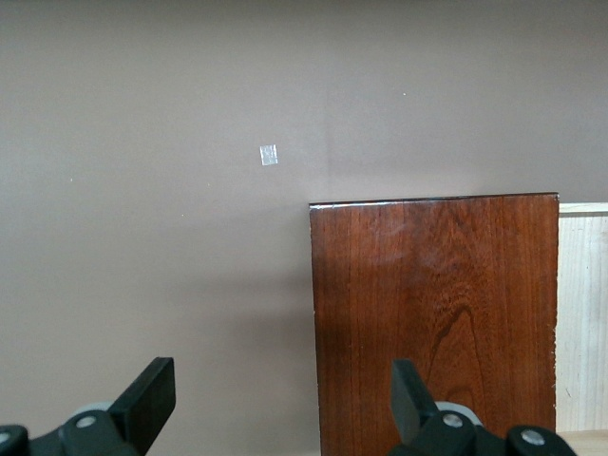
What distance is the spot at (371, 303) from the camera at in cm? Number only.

38.3

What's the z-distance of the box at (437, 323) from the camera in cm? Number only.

38.5

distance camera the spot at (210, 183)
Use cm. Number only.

57.9

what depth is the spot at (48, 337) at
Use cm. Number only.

60.0

